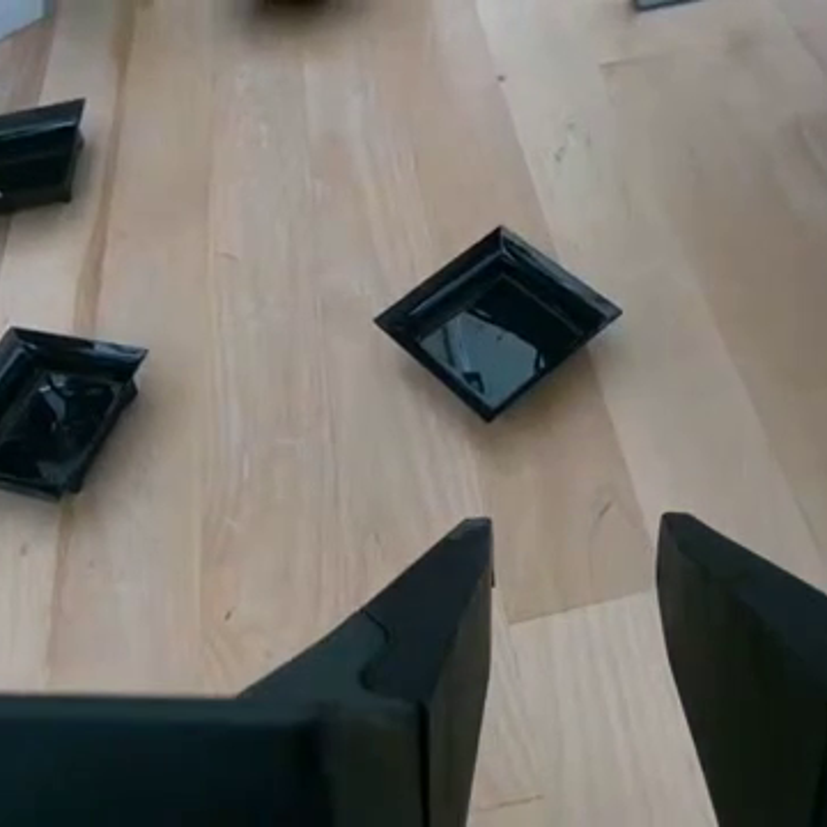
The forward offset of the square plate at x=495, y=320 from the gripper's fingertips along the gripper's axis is 17 cm.
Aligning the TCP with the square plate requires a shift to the left.
